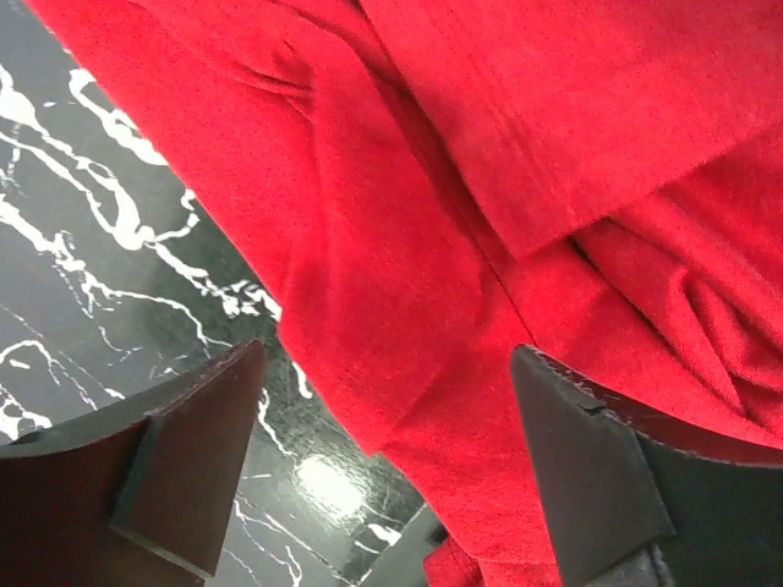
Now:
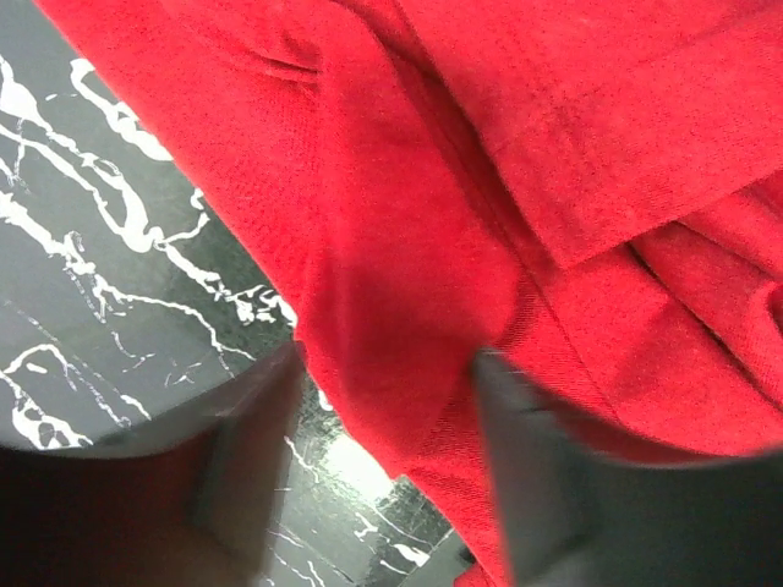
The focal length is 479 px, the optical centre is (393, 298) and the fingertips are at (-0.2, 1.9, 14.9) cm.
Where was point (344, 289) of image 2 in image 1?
[332, 279]
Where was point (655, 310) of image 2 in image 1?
[594, 295]
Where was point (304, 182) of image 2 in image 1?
[293, 184]
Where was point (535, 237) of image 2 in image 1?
[493, 232]
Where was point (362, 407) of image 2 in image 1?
[347, 390]
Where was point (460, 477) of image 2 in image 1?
[430, 449]
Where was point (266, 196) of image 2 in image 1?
[255, 196]
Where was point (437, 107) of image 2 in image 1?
[409, 119]
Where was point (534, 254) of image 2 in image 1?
[492, 247]
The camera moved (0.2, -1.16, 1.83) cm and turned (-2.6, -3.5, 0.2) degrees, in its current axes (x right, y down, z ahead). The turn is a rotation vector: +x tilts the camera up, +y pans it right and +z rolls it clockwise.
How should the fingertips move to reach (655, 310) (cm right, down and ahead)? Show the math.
Match in image 1: (594, 295)
Lens distortion: small
With the camera's turn undone = (594, 295) rotated by (2.6, 3.5, -0.2) degrees = (630, 272)
Disparity in y = 272 - 310 = -38 px
Pixels from centre = 272 - 298 = -26 px
Depth = (focal length · move down - pixels from centre · move ahead) / disparity = (479 · (-1.16) - (-26) · 1.83) / (-38) = (-555.64 - (-47.58)) / (-38) = -508.06 / (-38) = 13.4 cm
Right of the camera = (x - centre x) · depth / focal length = (655 - 393) · 13.4 / 479 = 7.3 cm
Down from the camera = (y - centre y) · depth / focal length = (310 - 298) · 13.4 / 479 = 0.3 cm
From the fingertips = (right, down, depth) - fingertips = (7.3, 0.3, 13.4) - (-0.2, 1.9, 14.9) = (7.5, -1.6, -1.5) cm
Between the fingers? no
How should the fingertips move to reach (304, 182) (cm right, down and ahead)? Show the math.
Match in image 1: (293, 184)
Lens distortion: small
With the camera's turn undone = (293, 184) rotated by (2.6, 3.5, -0.2) degrees = (322, 162)
Disparity in y = 162 - 182 = -20 px
Pixels from centre = 162 - 298 = -136 px
Depth = (focal length · move down - pixels from centre · move ahead) / disparity = (479 · (-1.16) - (-136) · 1.83) / (-20) = (-555.64 - (-248.88)) / (-20) = -306.76 / (-20) = 15.3 cm
Right of the camera = (x - centre x) · depth / focal length = (304 - 393) · 15.3 / 479 = -2.8 cm
Down from the camera = (y - centre y) · depth / focal length = (182 - 298) · 15.3 / 479 = -3.7 cm
From the fingertips = (right, down, depth) - fingertips = (-2.8, -3.7, 15.3) - (-0.2, 1.9, 14.9) = (-2.6, -5.6, 0.4) cm
Between the fingers? no
